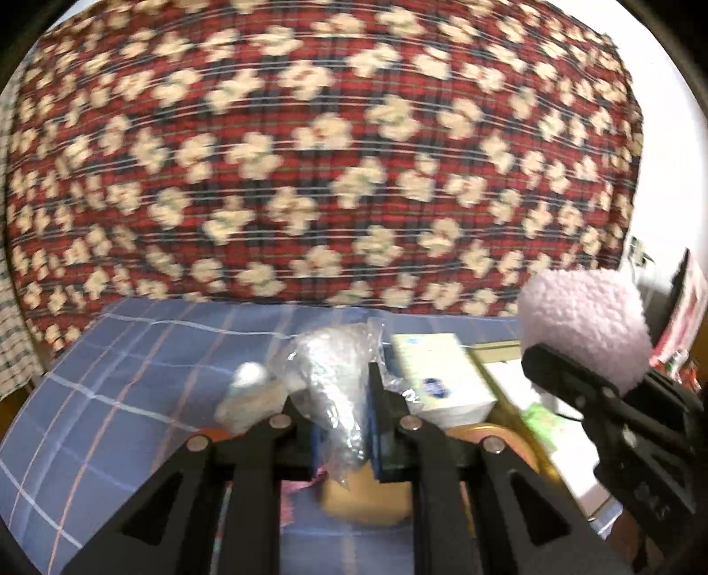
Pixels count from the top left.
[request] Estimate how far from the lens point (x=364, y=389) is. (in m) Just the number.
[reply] 0.098
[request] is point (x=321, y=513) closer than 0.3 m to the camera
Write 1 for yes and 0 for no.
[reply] 1
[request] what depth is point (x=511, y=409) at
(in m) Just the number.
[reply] 0.235
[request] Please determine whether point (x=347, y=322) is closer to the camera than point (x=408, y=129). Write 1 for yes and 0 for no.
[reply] 0
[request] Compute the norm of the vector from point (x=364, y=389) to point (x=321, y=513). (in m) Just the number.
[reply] 0.163
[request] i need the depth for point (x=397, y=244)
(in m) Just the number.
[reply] 0.430
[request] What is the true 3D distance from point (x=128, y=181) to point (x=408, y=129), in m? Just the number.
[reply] 0.459
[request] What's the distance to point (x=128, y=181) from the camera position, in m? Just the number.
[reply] 0.310
